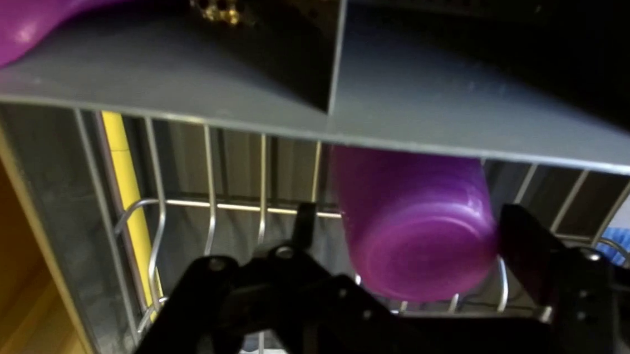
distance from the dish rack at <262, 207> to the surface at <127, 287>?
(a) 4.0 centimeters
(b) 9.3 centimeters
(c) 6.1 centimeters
(b)
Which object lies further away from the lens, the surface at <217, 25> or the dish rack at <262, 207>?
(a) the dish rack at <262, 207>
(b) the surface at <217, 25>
(a)
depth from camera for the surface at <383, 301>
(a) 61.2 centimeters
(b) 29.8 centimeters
(b)
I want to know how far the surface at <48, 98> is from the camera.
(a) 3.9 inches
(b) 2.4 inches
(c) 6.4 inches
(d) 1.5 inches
(a)
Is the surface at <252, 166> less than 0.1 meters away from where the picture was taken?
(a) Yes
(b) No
(b)
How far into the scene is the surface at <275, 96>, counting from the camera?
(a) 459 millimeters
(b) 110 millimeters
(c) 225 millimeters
(b)
